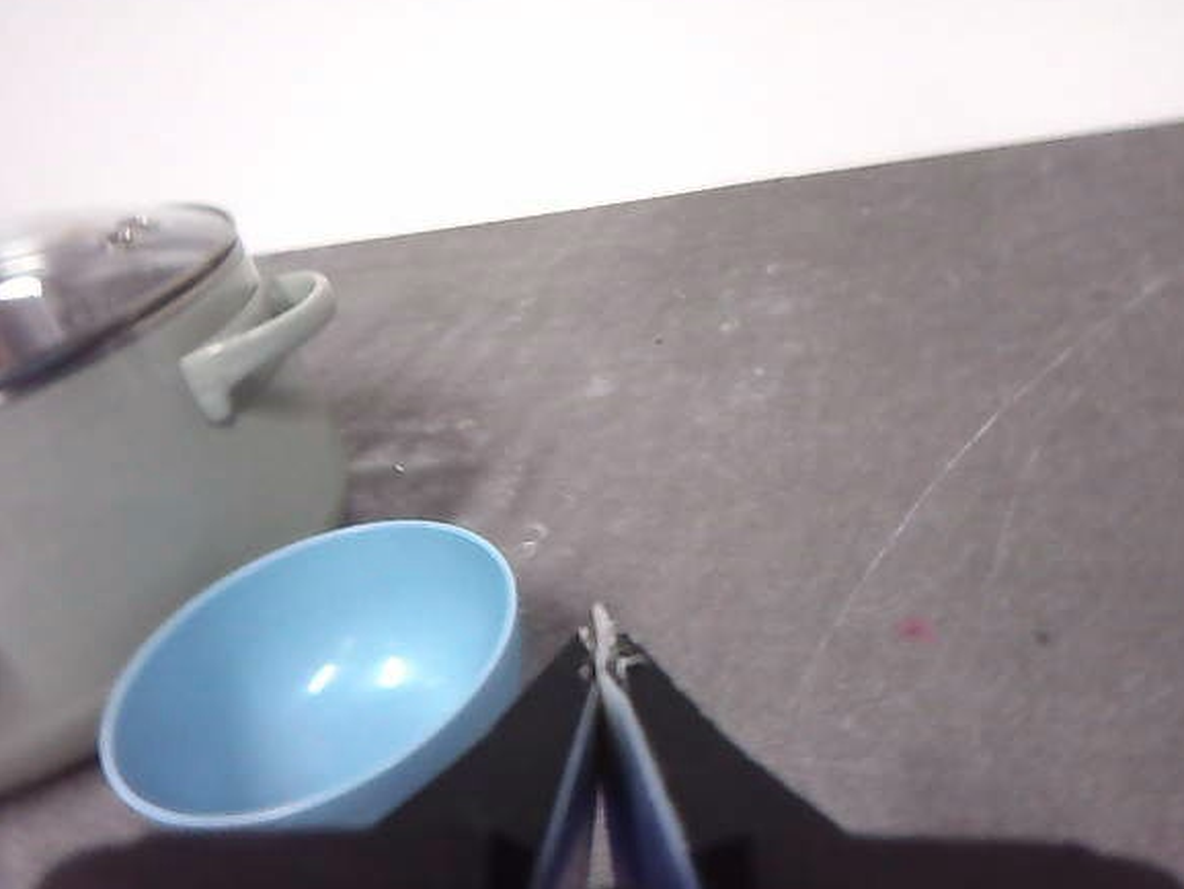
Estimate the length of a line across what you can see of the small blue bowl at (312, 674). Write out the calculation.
Real size ~ 12.1 cm
Opposite edges: (109, 692), (521, 663)
Apparent size = sqrt((521 - 109)**2 + (692 - 663)**2) = 413 px
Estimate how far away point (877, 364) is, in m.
0.456
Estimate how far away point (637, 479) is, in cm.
41.7
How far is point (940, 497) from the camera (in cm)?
35.7
